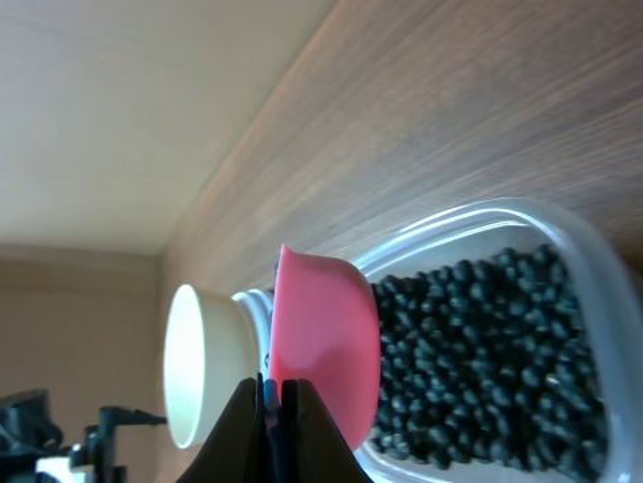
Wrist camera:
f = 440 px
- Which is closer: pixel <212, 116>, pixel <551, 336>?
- Pixel <551, 336>.
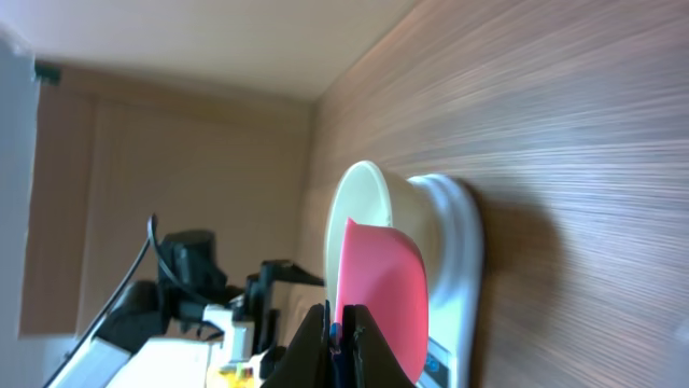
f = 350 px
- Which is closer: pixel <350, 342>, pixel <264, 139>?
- Pixel <350, 342>.
